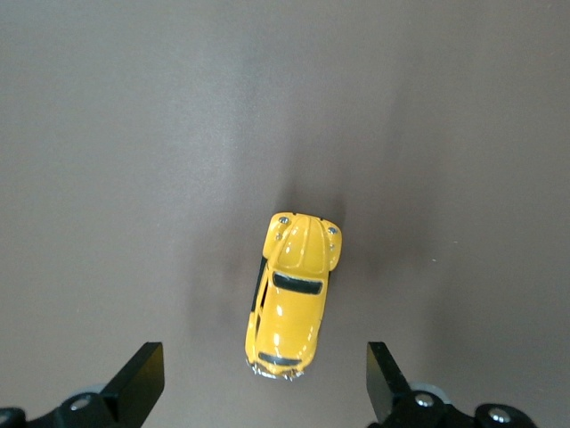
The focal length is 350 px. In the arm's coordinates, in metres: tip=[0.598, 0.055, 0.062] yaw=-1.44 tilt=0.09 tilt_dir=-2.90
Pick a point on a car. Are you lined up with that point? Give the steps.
Car: pixel (292, 296)
Going straight down, the gripper lands at: (269, 313)
Gap right in the picture ≈ 0.014 m
Gap up in the picture ≈ 0.010 m
Picture right, in the arm's axes = (cos(yaw), sin(yaw)) = (cos(-1.44), sin(-1.44)) = (0.130, -0.991)
Picture up, in the arm's axes = (-sin(yaw), cos(yaw)) = (0.991, 0.130)
Move = gap right × picture right + gap up × picture up = 0.014 × (0.130, -0.991) + 0.010 × (0.991, 0.130) = (0.012, -0.013) m
Goal = tip + move = (0.598, 0.055) + (0.012, -0.013) = (0.610, 0.042) m
Length of the move = √(0.012² + (-0.013)²) = 0.018 m
Lined up (within 0.02 m)? 0.018 < 0.02, so yes
